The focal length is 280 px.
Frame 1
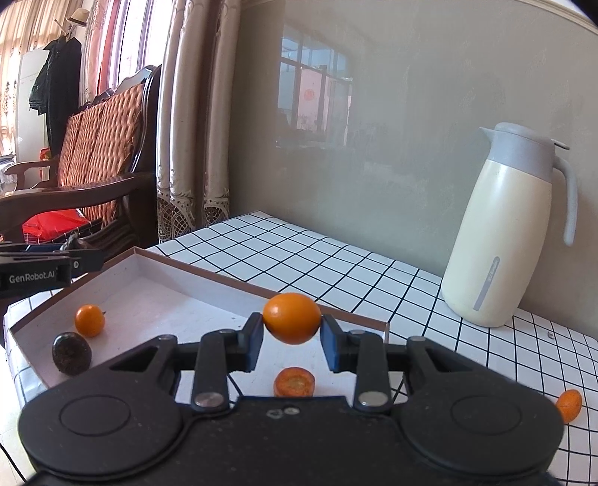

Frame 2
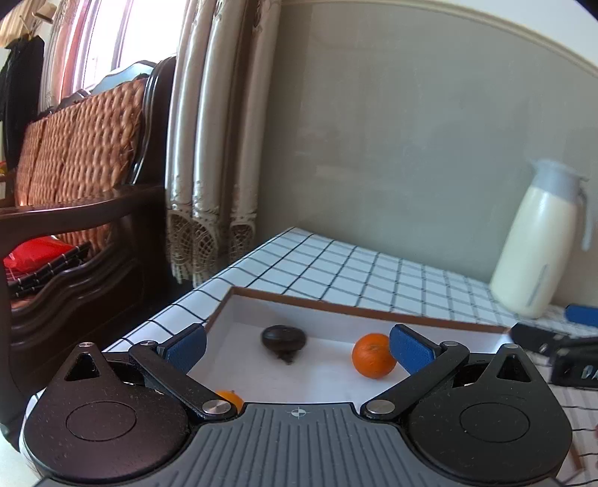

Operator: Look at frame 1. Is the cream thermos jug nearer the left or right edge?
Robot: right
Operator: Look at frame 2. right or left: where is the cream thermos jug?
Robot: right
